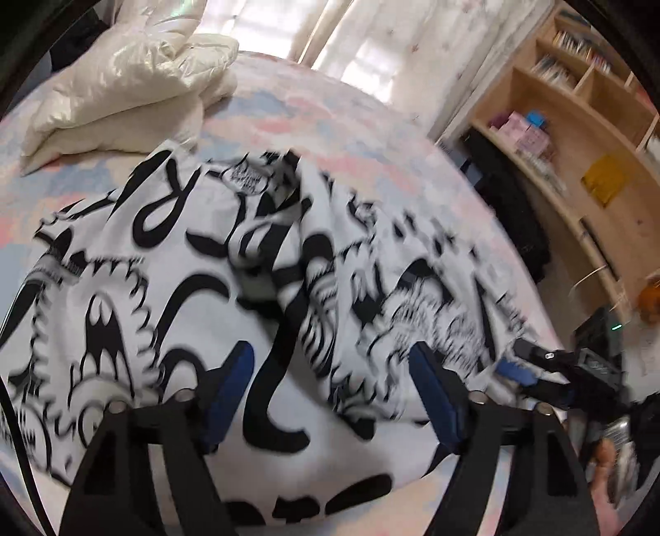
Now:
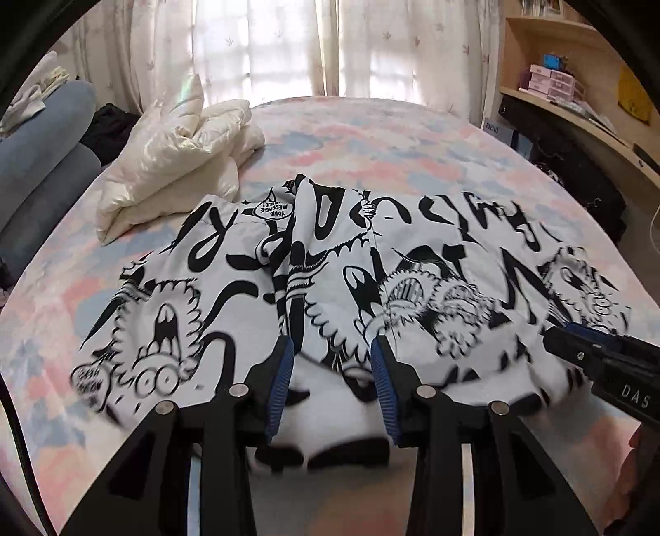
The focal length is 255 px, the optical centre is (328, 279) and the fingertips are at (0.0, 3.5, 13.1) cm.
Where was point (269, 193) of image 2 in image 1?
[243, 158]
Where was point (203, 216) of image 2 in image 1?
[158, 168]
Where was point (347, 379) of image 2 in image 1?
[347, 411]
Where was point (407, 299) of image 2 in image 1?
[410, 324]
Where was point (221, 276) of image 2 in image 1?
[178, 260]
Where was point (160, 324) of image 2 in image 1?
[95, 326]
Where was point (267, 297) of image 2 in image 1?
[241, 303]
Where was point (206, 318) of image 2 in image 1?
[159, 323]
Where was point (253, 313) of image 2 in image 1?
[223, 323]
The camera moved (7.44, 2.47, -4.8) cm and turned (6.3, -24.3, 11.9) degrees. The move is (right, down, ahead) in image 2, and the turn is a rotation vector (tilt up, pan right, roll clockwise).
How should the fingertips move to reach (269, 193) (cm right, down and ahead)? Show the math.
Same point in image 1: (243, 158)
Lens distortion: too large to triangulate
Depth by eye ≈ 31.9 cm
Right of the camera ≈ -7.8 cm
Down from the camera ≈ -11.5 cm
From the fingertips = (right, down, depth) - fingertips = (-7.8, -11.5, 31.9) - (0.0, 3.5, 13.1) = (-7.8, -15.0, 18.8) cm
Is that point where the fingertips would close? no
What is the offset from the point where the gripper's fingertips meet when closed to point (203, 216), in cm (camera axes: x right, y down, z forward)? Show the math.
Same point in image 1: (158, 168)
Lens distortion: too large to triangulate
Depth by eye ≈ 27.9 cm
Right of the camera ≈ -15.2 cm
Down from the camera ≈ -7.7 cm
From the fingertips = (right, down, depth) - fingertips = (-15.2, -7.7, 27.9) - (0.0, 3.5, 13.1) = (-15.2, -11.2, 14.8) cm
Is that point where the fingertips would close? no
